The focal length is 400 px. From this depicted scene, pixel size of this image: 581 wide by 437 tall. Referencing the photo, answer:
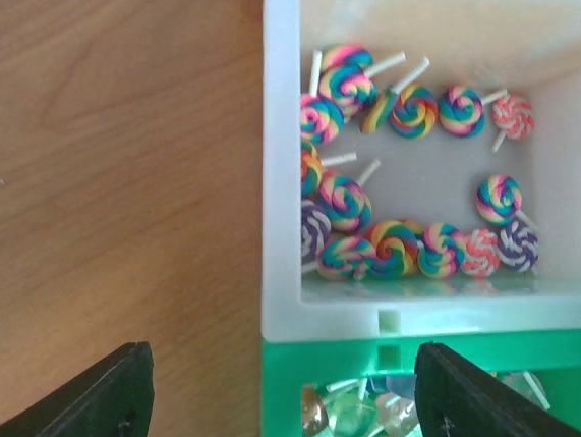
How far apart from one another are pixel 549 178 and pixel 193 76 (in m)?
0.18

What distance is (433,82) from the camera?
200mm

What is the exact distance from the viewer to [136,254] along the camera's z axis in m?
0.17

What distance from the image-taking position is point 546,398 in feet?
0.64

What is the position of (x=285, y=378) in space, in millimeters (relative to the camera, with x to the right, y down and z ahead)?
(-1, 42, 104)

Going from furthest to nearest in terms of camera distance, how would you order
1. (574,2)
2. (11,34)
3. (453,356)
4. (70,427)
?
(11,34)
(574,2)
(453,356)
(70,427)

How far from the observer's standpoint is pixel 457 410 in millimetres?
73

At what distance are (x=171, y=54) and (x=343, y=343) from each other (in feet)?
0.49

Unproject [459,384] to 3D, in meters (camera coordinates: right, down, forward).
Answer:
(0.031, 0.030, 0.072)

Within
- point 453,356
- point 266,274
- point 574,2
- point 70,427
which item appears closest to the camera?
point 70,427

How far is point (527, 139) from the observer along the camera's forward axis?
21.5cm

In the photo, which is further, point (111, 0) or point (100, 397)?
point (111, 0)

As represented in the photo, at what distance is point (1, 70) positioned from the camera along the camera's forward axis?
0.550 feet

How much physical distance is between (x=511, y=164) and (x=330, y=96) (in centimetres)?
10.9

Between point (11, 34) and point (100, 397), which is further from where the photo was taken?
point (11, 34)

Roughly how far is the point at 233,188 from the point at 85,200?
6.4cm

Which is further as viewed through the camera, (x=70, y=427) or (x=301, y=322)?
(x=301, y=322)

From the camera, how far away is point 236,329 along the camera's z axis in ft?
0.59

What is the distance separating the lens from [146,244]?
0.571 ft

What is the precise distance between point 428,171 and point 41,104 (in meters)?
0.18

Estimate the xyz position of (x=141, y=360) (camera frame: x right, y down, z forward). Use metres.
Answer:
(-0.033, 0.031, 0.087)

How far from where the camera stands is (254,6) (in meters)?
0.19

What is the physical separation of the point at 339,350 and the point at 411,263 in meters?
0.09
